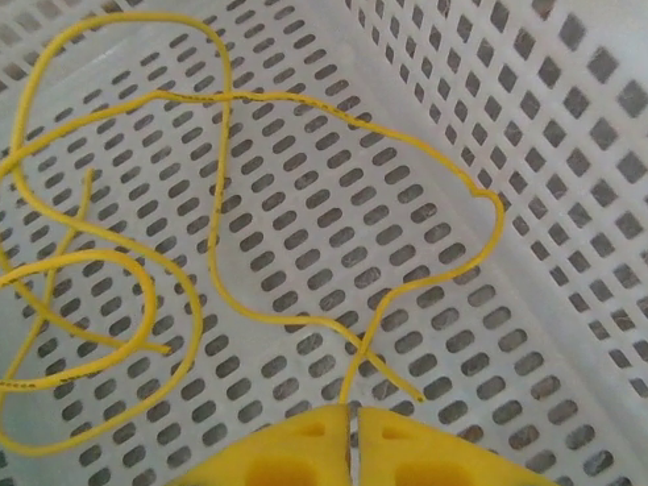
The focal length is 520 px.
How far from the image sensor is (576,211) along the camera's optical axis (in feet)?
0.461

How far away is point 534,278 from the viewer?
17.4 centimetres

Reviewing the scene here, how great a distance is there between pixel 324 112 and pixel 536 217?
98mm

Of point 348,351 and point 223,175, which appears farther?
point 223,175

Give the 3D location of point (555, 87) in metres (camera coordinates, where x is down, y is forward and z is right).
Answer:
(-0.039, 0.125, 0.058)

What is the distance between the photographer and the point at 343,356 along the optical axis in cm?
18.9

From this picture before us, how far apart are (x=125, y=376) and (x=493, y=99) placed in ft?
0.554

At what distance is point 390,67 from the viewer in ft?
0.657

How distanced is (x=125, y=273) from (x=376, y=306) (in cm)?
10.5

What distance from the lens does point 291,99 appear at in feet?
0.709

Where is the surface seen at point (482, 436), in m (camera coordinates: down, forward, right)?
(0.066, 0.172, 0.054)

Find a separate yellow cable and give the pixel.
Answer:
(214, 216)

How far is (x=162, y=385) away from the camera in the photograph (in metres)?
0.202

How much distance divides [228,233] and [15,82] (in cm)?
12.6

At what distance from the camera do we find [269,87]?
0.222m

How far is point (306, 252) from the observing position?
20.2 cm

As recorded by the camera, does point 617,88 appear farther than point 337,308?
No

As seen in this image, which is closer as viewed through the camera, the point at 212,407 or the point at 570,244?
the point at 570,244
